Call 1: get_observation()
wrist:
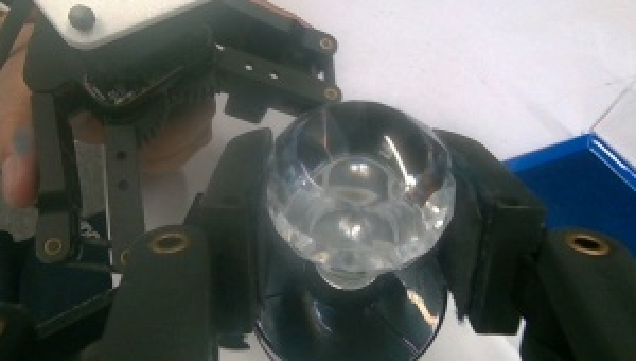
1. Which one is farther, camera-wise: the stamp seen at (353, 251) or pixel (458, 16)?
pixel (458, 16)
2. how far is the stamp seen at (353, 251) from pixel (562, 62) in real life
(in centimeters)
approximately 33.9 cm
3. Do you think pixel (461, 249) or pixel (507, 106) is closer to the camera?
pixel (461, 249)
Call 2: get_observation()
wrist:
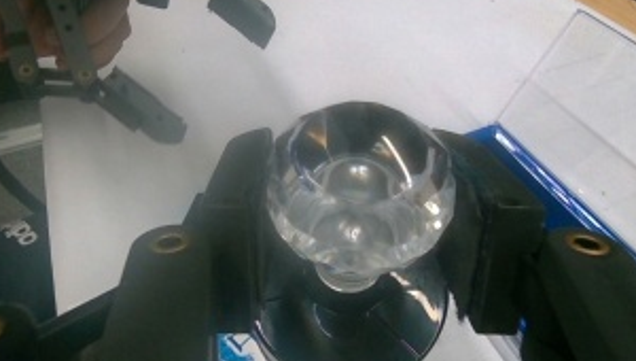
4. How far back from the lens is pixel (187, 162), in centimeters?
approximately 29.6 cm
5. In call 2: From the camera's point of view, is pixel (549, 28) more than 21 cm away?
yes
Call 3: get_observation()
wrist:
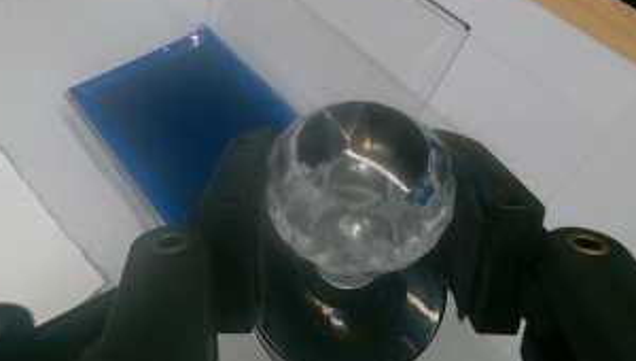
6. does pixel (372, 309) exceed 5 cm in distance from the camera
yes
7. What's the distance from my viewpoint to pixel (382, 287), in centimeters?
approximately 9.5 cm
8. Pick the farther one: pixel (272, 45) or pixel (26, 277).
pixel (272, 45)
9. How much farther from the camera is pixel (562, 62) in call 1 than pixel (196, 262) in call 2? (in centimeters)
27.9 cm
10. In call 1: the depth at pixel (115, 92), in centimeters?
approximately 15.2 cm
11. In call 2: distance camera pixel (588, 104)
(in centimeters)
approximately 32.1 cm
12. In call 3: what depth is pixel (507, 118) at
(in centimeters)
approximately 27.1 cm
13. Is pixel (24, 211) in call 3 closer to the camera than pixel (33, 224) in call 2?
yes
